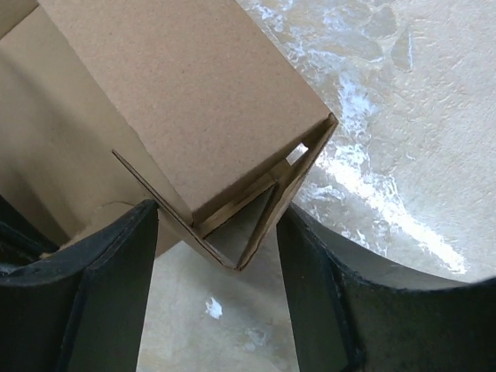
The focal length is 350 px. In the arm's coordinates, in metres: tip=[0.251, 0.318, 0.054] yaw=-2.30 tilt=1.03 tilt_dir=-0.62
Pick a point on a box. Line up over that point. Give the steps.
Box: at (3, 50)
Going straight down, the gripper lands at: (228, 207)
Error right in the picture ≈ -0.143 m
Error up in the picture ≈ 0.100 m
Picture right, in the arm's axes = (cos(yaw), sin(yaw)) = (cos(-2.30), sin(-2.30)) = (-0.666, -0.746)
Picture up, in the arm's axes = (-sin(yaw), cos(yaw)) = (0.746, -0.666)
Move = error right × picture right + error up × picture up = -0.143 × (-0.666, -0.746) + 0.100 × (0.746, -0.666) = (0.170, 0.040) m
Target = tip + move = (0.251, 0.318) + (0.170, 0.040) = (0.421, 0.358) m
Length of the move = √(0.170² + 0.040²) = 0.175 m
Lined up before moving (within 0.02 m)? 0.175 ≥ 0.02, so no
